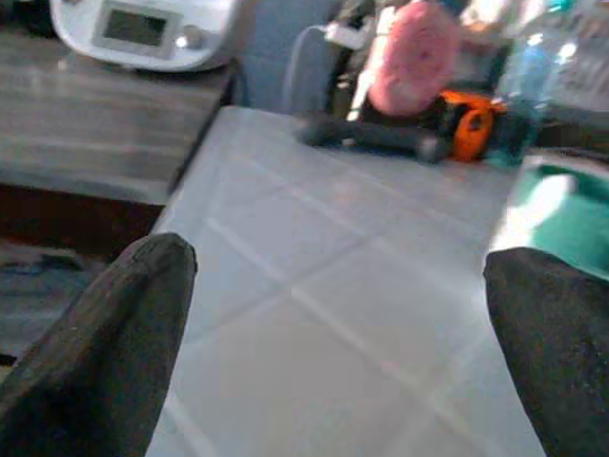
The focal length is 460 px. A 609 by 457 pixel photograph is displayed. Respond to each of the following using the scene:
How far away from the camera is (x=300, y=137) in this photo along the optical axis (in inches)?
21.45

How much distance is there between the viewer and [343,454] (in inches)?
7.00

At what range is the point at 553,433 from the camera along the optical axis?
76 mm

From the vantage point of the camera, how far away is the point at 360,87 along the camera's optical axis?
0.674m

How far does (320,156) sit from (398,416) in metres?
0.345

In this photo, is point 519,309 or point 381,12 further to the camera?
point 381,12

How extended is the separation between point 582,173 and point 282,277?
20.5 cm

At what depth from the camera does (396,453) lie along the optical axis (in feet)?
0.598

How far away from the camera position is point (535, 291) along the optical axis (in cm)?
8.3

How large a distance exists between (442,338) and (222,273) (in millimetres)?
132

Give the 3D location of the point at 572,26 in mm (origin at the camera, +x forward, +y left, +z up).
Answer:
(619, -360, 272)

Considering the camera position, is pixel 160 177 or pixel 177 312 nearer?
pixel 177 312

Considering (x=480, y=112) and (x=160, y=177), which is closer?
(x=160, y=177)

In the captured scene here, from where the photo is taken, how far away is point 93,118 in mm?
490

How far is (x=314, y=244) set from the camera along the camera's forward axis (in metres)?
0.323

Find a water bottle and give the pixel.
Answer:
(523,89)

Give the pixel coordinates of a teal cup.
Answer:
(583, 220)

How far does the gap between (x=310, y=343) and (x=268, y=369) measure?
3.0 cm

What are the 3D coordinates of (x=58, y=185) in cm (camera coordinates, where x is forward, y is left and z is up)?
(37.2, 20.5, 3.6)
